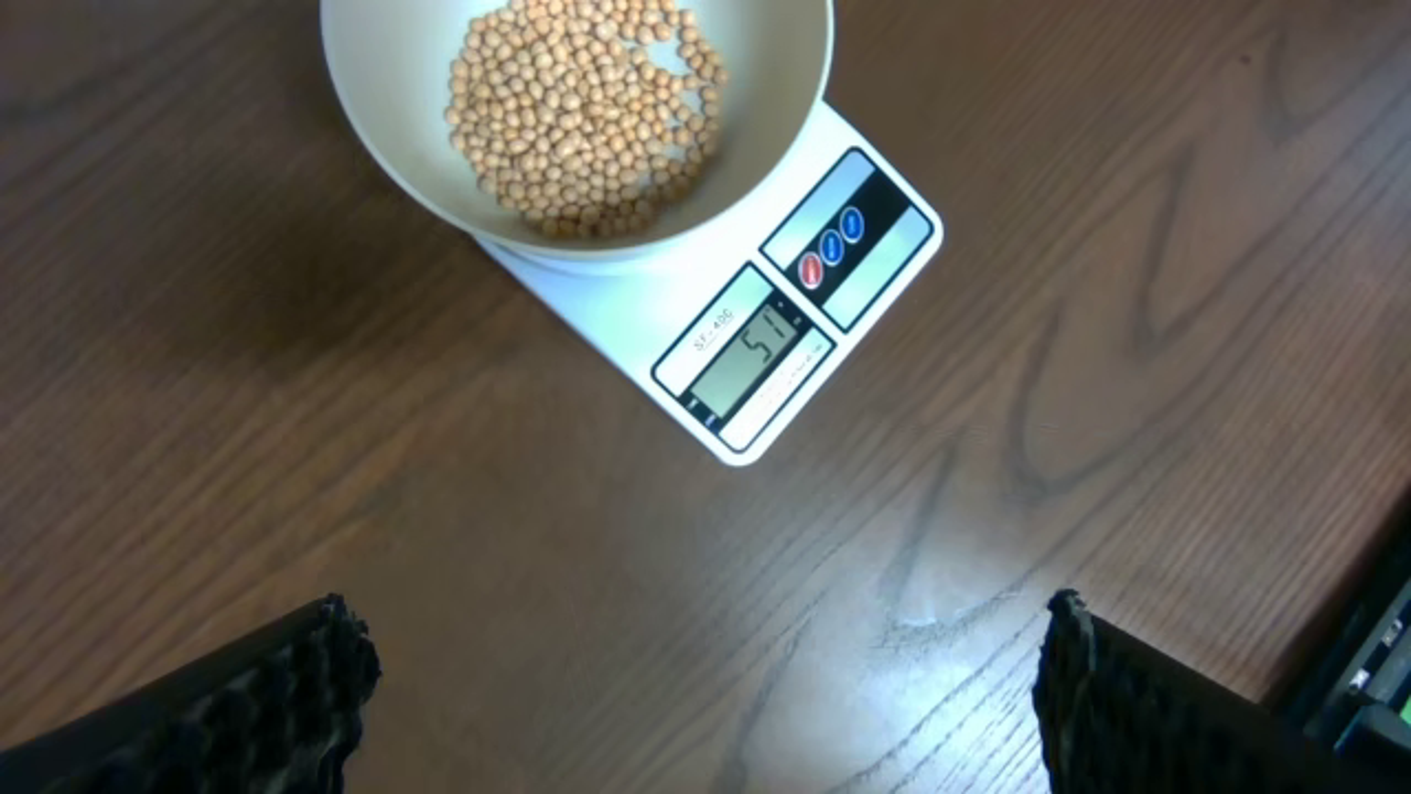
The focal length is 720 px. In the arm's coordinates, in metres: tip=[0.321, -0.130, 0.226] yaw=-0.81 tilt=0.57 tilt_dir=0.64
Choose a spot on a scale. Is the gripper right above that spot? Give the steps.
Scale: at (733, 327)
Going straight down, the gripper lands at: (666, 528)
Gap right in the picture ≈ 0.027 m
Gap up in the picture ≈ 0.089 m
Picture right, in the arm's axes = (cos(yaw), sin(yaw)) = (cos(-0.81), sin(-0.81)) = (0.689, -0.724)
Picture up, in the arm's axes = (-sin(yaw), cos(yaw)) = (0.724, 0.689)
Move = gap right × picture right + gap up × picture up = 0.027 × (0.689, -0.724) + 0.089 × (0.724, 0.689) = (0.083, 0.042) m
Goal = tip + move = (0.321, -0.130) + (0.083, 0.042) = (0.404, -0.088) m
Length of the move = √(0.083² + 0.042²) = 0.093 m
Lined up (within 0.02 m)? 0.093 ≥ 0.02, so no
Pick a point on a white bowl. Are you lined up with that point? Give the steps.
White bowl: at (393, 40)
Going straight down, the gripper lands at: (666, 528)
Gap right in the picture ≈ -0.103 m
Gap up in the picture ≈ 0.176 m
Picture right, in the arm's axes = (cos(yaw), sin(yaw)) = (cos(-0.81), sin(-0.81)) = (0.689, -0.724)
Picture up, in the arm's axes = (-sin(yaw), cos(yaw)) = (0.724, 0.689)
Move = gap right × picture right + gap up × picture up = -0.103 × (0.689, -0.724) + 0.176 × (0.724, 0.689) = (0.056, 0.196) m
Goal = tip + move = (0.321, -0.130) + (0.056, 0.196) = (0.377, 0.066) m
Length of the move = √(0.056² + 0.196²) = 0.204 m
Lined up (within 0.02 m)? 0.204 ≥ 0.02, so no
